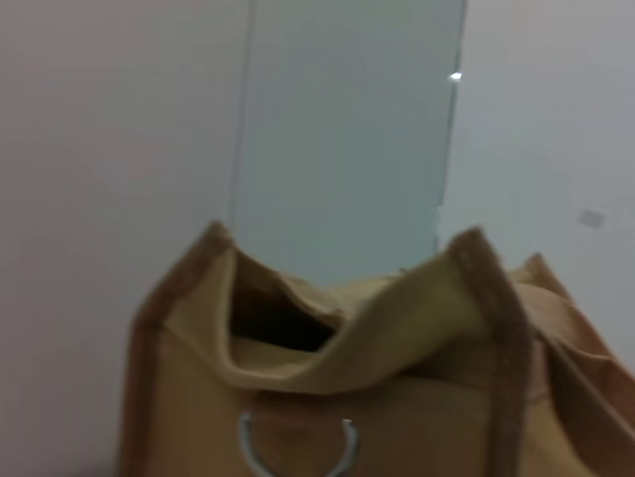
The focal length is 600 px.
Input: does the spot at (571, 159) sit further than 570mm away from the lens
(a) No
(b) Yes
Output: (b) Yes
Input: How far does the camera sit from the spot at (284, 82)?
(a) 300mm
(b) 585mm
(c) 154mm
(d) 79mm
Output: (b) 585mm
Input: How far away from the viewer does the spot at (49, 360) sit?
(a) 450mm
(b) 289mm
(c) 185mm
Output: (a) 450mm
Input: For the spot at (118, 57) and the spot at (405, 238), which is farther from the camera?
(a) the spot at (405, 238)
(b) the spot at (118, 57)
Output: (a) the spot at (405, 238)
